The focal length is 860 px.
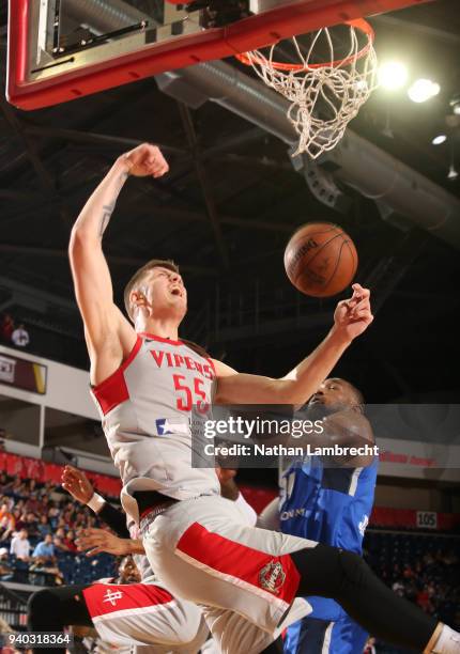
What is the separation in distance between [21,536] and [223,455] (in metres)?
8.95

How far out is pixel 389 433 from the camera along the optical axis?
70.0 ft

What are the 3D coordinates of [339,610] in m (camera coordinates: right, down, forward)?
(0.54, 1.39, 4.24)

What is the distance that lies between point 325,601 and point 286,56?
840 centimetres

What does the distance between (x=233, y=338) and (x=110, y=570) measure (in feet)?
24.7

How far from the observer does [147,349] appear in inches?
131

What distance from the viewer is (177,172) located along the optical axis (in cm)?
1798

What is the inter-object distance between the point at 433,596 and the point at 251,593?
17731 millimetres

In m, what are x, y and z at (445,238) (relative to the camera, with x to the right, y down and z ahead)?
(4.03, -1.65, 16.14)

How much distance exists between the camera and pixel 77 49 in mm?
4527

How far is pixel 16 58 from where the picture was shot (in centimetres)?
468

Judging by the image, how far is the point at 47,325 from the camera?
71.7ft

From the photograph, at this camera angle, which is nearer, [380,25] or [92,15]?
[92,15]

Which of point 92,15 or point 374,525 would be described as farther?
point 374,525

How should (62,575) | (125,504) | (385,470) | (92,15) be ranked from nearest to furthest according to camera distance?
(125,504) → (92,15) → (62,575) → (385,470)

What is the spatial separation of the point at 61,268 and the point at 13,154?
4727 millimetres

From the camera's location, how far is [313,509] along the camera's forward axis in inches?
175

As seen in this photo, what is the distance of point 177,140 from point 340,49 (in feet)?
22.5

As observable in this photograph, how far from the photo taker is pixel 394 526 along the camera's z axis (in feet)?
71.6

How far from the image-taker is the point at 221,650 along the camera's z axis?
320 centimetres

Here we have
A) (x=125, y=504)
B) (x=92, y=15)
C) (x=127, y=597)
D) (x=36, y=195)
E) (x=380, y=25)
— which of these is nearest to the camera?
(x=125, y=504)

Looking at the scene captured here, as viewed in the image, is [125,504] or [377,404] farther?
[377,404]

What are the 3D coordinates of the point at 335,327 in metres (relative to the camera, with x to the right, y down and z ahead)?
(0.41, 0.00, 3.33)
